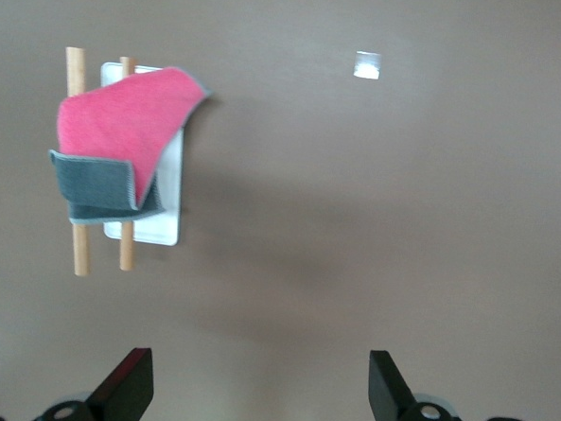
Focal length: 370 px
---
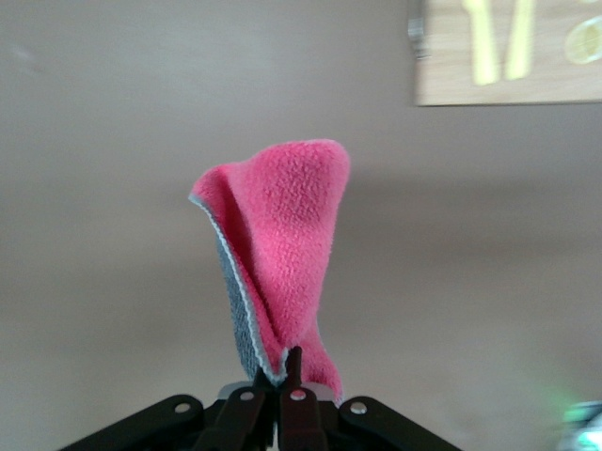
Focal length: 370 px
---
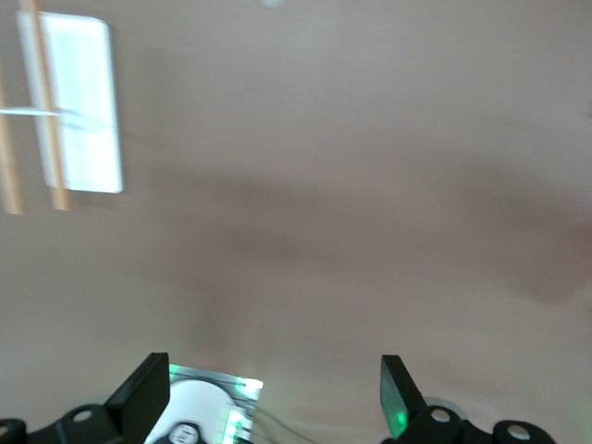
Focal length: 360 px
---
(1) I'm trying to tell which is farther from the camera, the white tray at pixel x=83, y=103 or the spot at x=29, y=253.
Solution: the spot at x=29, y=253
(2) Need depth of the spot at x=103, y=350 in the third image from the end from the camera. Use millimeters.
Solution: 601 millimetres
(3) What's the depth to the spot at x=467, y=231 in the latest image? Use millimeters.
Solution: 596 millimetres
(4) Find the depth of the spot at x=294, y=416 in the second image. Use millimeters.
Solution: 103 millimetres
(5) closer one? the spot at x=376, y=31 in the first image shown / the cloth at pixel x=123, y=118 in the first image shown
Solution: the cloth at pixel x=123, y=118 in the first image shown
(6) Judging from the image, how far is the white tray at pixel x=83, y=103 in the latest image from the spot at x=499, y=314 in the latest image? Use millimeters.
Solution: 772 millimetres
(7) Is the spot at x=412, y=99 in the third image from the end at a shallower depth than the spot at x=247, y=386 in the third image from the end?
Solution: yes
